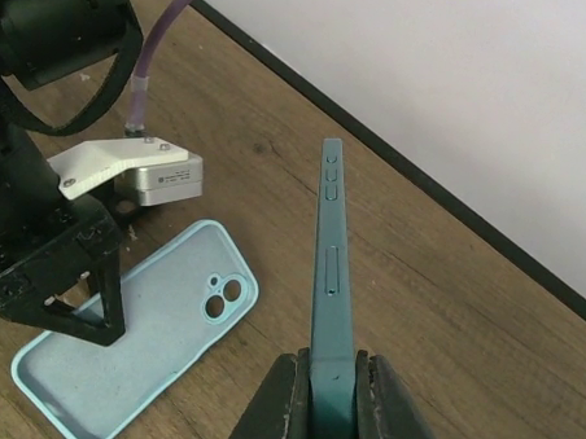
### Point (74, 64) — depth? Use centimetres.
23.5 centimetres

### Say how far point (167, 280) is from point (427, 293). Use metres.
0.214 metres

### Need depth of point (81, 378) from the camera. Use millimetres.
315 millimetres

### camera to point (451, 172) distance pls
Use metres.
0.510 metres

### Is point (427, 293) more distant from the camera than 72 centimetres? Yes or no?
No

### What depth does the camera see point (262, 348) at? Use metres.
0.369 metres

